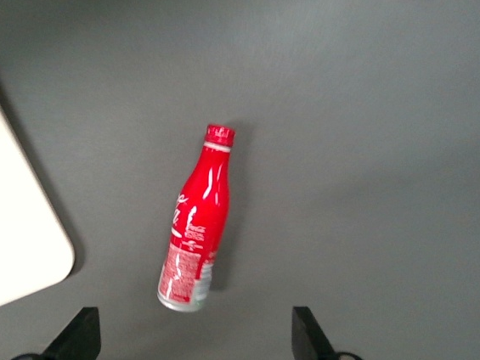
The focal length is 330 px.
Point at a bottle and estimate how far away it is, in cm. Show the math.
Position in the image: (192, 244)
Endpoints: (178, 311), (221, 126)
Size in pixels = sqrt((221 - 178)^2 + (311 - 126)^2) = 190 px
Actual size ≈ 18.0 cm
Depth = focal length * actual size / size in pixels = 330 * 18.0 / 190 = 31.3 cm
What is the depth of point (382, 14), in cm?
30.4
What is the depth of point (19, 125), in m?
0.345
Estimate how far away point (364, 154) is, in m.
0.329
